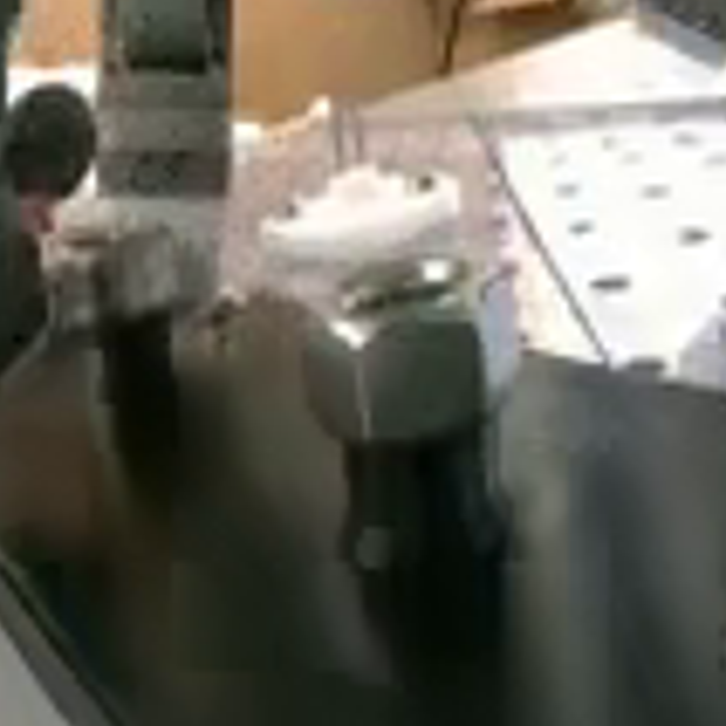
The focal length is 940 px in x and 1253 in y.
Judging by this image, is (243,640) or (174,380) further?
(174,380)

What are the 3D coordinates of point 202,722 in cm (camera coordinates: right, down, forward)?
(-1.3, 2.2, 7.7)

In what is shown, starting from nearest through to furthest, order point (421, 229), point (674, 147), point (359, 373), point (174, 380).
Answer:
1. point (359, 373)
2. point (174, 380)
3. point (421, 229)
4. point (674, 147)

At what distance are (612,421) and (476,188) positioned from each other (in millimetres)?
158

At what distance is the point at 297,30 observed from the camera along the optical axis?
303.9cm

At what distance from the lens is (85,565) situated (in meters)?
0.10

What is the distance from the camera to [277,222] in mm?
238

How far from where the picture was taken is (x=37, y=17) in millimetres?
2363

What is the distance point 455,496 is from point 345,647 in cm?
1.5

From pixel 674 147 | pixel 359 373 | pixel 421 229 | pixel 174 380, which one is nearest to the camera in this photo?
pixel 359 373

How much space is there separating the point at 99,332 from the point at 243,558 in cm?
5.4

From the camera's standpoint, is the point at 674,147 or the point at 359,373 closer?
the point at 359,373

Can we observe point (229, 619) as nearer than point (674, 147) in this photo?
Yes

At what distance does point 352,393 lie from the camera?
0.278 ft

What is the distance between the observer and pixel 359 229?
0.22 m

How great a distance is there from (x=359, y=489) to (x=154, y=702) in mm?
24

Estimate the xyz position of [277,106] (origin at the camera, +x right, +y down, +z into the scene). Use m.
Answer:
(-0.284, -0.637, 3.031)

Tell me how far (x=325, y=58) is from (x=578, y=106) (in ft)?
9.37

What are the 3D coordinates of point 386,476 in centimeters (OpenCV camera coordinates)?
(0.2, 0.8, 8.7)

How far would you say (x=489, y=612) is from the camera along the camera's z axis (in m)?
0.08

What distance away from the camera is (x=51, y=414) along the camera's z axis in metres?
0.14

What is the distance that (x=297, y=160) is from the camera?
1.238 feet

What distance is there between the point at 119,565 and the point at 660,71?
0.33 meters
